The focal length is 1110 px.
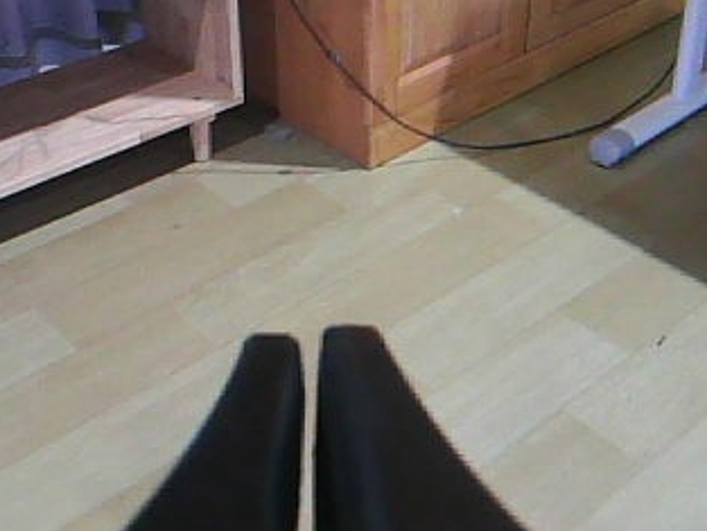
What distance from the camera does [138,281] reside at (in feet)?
5.269

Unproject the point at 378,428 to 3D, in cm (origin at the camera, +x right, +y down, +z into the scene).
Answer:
(0.2, 1.4, 9.6)

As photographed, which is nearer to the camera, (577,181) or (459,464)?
(459,464)

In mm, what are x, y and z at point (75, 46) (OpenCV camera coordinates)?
(-509, -398, 1995)

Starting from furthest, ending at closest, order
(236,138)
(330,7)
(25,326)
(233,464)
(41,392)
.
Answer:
(236,138), (330,7), (25,326), (41,392), (233,464)

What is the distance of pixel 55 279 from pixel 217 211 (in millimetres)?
276

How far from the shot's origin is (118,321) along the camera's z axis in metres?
1.537

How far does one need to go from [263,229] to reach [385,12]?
0.384 meters

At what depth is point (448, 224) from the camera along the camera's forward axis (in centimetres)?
171.9

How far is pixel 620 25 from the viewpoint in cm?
218.6

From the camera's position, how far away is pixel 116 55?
191.8cm

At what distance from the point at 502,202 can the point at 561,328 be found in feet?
1.006

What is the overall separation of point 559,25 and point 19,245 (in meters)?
1.038

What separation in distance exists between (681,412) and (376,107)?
67.5 cm

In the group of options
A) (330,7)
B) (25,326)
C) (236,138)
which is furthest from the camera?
(236,138)

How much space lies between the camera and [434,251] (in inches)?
65.55

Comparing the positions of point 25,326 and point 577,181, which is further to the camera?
point 577,181

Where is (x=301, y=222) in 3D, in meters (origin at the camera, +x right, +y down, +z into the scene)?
(-0.080, -0.065, 1.723)

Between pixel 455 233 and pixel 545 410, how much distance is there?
1.232 feet

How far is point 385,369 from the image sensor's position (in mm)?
108

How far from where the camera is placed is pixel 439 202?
1771 millimetres

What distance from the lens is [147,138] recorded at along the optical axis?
191.6 cm

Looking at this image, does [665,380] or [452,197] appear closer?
[665,380]
